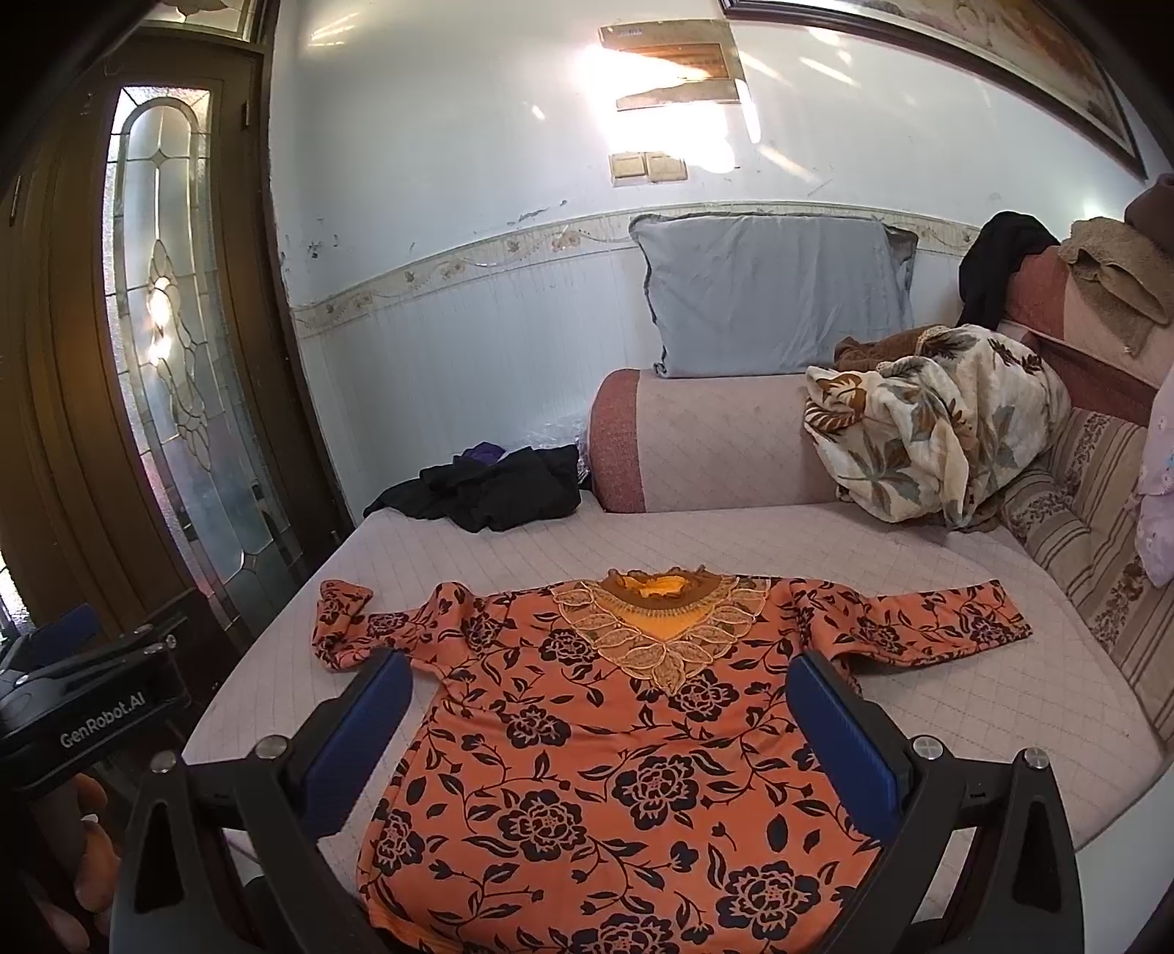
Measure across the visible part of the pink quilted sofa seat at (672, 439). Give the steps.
True size ≈ 41.6 cm
Edges: (588, 442), (805, 436)
Size in pixels = sqrt((805 - 588)^2 + (442 - 436)^2) = 217 px
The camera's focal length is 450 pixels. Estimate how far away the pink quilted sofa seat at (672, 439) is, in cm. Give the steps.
Distance from the camera = focal length * true size / size in pixels = 450 * 41.6 / 217 = 86.3 cm
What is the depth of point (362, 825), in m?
0.322
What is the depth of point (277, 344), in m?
0.970
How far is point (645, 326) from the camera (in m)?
0.990
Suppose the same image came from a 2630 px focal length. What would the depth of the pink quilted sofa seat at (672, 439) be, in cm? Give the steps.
Distance from the camera = focal length * true size / size in pixels = 2630 * 41.6 / 217 = 504.2 cm
